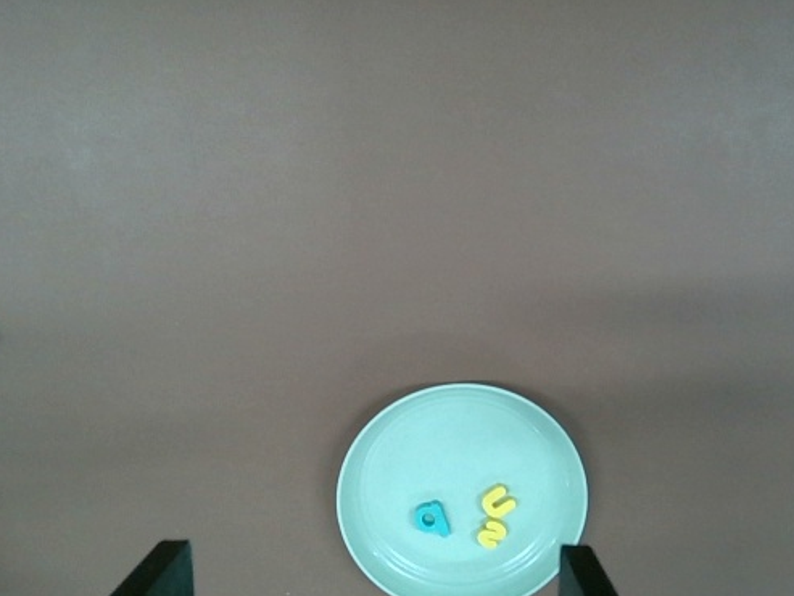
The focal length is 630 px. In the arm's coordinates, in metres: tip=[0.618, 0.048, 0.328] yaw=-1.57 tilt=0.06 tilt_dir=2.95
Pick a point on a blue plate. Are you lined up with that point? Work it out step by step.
Blue plate: at (448, 442)
Going straight down, the gripper lands at: (409, 334)
Gap right in the picture ≈ 0.030 m
Gap up in the picture ≈ -0.088 m
Picture right, in the arm's axes = (cos(yaw), sin(yaw)) = (cos(-1.57), sin(-1.57)) = (0.001, -1.000)
Picture up, in the arm's axes = (-sin(yaw), cos(yaw)) = (1.000, 0.001)
Move = gap right × picture right + gap up × picture up = 0.030 × (0.001, -1.000) + (-0.088) × (1.000, 0.001) = (-0.088, -0.030) m
Target = tip + move = (0.618, 0.048) + (-0.088, -0.030) = (0.530, 0.018) m
Length of the move = √((-0.088)² + (-0.030)²) = 0.093 m
Lined up (within 0.02 m)? 0.093 ≥ 0.02, so no
